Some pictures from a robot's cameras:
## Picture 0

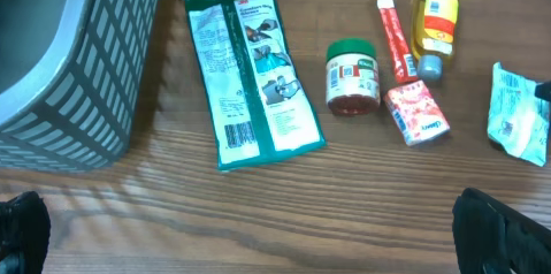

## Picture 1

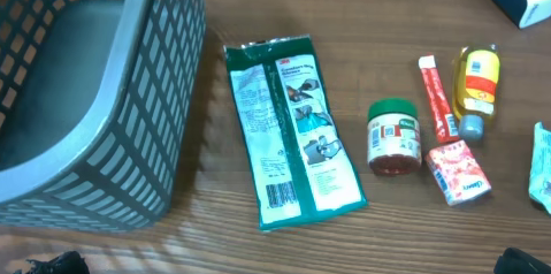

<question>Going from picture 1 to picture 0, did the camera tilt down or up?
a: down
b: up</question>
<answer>a</answer>
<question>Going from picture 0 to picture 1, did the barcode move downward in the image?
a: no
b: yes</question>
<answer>b</answer>
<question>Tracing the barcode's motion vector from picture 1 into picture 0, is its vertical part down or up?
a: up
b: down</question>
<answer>a</answer>
